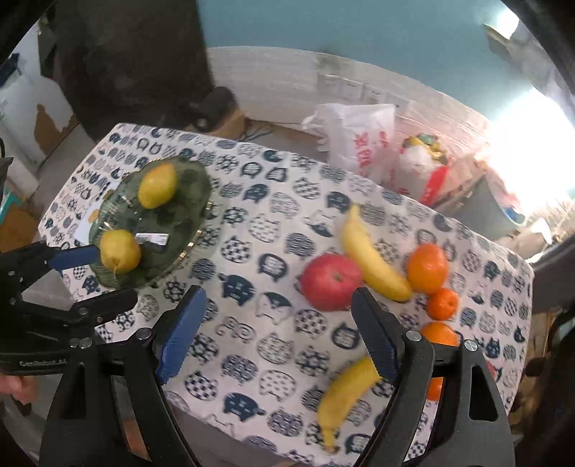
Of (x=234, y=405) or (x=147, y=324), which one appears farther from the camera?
(x=147, y=324)

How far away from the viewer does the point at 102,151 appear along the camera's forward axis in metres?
0.45

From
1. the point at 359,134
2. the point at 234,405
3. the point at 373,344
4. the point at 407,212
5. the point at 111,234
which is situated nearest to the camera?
the point at 373,344

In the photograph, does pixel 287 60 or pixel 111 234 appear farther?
pixel 287 60

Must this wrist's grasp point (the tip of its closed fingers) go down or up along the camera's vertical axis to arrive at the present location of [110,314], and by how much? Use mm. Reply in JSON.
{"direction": "down", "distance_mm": 18}

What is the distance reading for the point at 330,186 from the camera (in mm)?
333

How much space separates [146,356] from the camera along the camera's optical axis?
0.06 metres

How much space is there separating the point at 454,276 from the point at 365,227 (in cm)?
17.4

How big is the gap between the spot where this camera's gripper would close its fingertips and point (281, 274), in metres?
0.15

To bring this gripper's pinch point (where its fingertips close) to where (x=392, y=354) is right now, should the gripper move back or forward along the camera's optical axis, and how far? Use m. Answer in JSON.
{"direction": "back", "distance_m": 0.065}

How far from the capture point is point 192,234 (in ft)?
1.04

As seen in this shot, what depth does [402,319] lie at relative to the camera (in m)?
0.25

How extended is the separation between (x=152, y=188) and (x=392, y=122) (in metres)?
0.75

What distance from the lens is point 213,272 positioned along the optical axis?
0.885 ft

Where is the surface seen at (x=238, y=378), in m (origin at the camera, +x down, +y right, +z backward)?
(0.172, -0.047, -0.218)

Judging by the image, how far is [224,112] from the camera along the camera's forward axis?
0.86 metres

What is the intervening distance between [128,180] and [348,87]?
2.446 feet

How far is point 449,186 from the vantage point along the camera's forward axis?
619 mm

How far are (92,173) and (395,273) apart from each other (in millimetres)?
701

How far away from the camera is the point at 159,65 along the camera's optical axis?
553 mm

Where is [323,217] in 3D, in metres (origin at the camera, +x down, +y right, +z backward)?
(-0.022, 0.067, -0.317)

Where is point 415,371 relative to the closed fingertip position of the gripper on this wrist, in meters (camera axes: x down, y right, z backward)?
(0.010, 0.044, 0.077)

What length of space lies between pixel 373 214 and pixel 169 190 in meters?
0.33

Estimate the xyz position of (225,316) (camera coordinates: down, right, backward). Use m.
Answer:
(0.101, -0.063, -0.249)

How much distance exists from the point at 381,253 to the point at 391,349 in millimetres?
253

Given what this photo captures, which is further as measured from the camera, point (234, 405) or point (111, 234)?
point (111, 234)

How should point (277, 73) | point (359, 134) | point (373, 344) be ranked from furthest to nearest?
1. point (277, 73)
2. point (359, 134)
3. point (373, 344)
